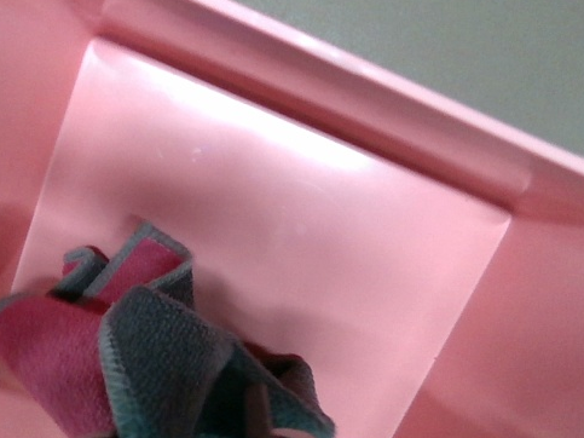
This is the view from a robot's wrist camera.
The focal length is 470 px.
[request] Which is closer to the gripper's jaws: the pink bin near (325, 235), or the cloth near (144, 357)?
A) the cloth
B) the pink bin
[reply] A)
